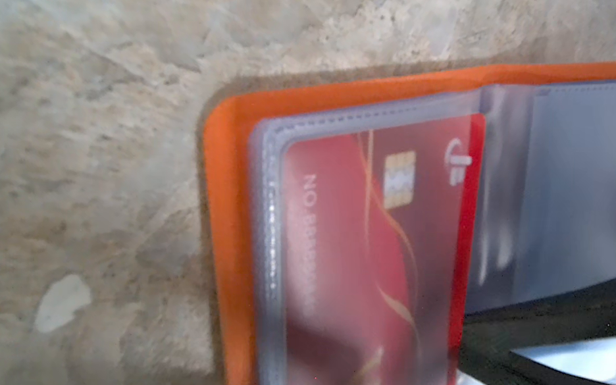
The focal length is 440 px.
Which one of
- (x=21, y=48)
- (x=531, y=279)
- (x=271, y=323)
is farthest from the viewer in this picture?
(x=531, y=279)

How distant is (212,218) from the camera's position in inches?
3.21

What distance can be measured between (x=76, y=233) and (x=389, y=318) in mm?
66

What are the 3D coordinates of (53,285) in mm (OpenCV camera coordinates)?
(-40, 14, 72)

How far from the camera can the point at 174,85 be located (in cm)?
7.3

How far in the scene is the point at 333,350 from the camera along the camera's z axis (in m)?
0.095

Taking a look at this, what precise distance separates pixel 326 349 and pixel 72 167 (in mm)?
58

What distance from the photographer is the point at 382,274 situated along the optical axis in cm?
9.6

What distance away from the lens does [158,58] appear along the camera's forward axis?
7.1cm

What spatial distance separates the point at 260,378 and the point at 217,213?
0.032m

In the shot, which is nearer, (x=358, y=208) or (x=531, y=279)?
(x=358, y=208)

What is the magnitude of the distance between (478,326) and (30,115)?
110mm

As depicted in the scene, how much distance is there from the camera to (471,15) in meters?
0.107

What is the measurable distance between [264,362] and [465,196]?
0.058 m

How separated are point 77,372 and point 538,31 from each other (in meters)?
0.135

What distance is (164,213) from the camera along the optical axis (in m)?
0.078

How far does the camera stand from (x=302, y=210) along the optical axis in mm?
81

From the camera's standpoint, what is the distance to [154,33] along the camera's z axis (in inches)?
2.74

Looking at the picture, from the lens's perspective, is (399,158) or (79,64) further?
(399,158)

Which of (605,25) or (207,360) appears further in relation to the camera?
(605,25)

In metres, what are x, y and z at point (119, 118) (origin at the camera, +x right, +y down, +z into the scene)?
(-0.030, -0.011, 0.070)

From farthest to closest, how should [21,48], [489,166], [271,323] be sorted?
[489,166]
[271,323]
[21,48]

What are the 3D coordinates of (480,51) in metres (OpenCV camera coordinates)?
(0.045, -0.034, 0.112)
